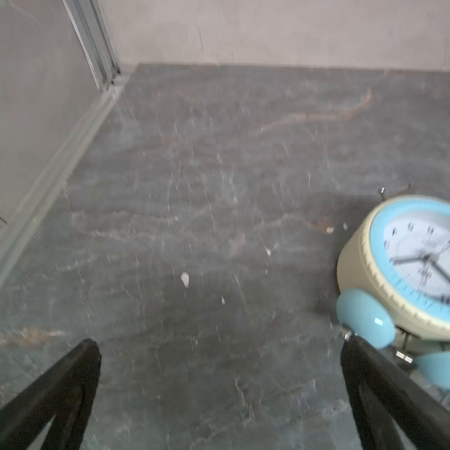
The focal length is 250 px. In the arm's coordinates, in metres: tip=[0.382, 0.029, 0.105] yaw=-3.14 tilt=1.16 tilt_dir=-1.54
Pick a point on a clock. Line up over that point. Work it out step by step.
Clock: pixel (425, 257)
Going straight down, the gripper lands at: (225, 391)
Gap right in the picture ≈ 0.123 m
Gap up in the picture ≈ 0.057 m
Picture right, in the arm's axes = (cos(yaw), sin(yaw)) = (cos(-3.14), sin(-3.14)) = (-1.000, -0.002)
Picture up, in the arm's axes = (-sin(yaw), cos(yaw)) = (0.002, -1.000)
Move = gap right · picture right + gap up · picture up = 0.123 · (-1.000, -0.002) + 0.057 · (0.002, -1.000) = (-0.123, -0.057) m
New position = tip + move = (0.382, 0.029) + (-0.123, -0.057) = (0.259, -0.028) m
Distance to move = √((-0.123)² + (-0.057)²) = 0.136 m
Lined up already (within 0.02 m)? 0.136 ≥ 0.02, so no
